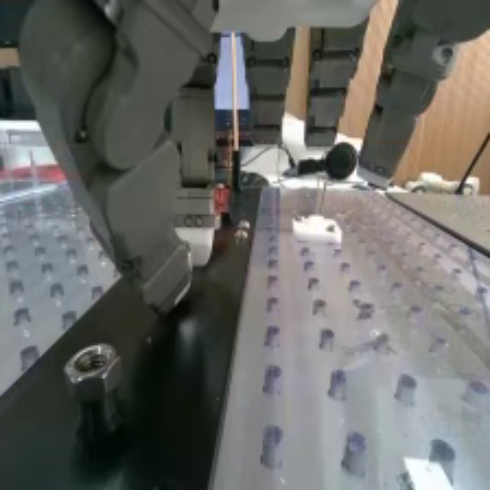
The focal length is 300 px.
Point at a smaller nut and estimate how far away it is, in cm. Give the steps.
Location: (95, 370)
Edges: (82, 350), (105, 395)
Apparent size = √((105 − 82)² + (395 − 350)²) = 51 px
Real size ≈ 1.3 cm
Depth = focal length × real size / apparent size = 300 × 1.3 / 51 = 7.6 cm
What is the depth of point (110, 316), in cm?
13.4
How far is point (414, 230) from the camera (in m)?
0.281
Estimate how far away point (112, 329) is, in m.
0.126
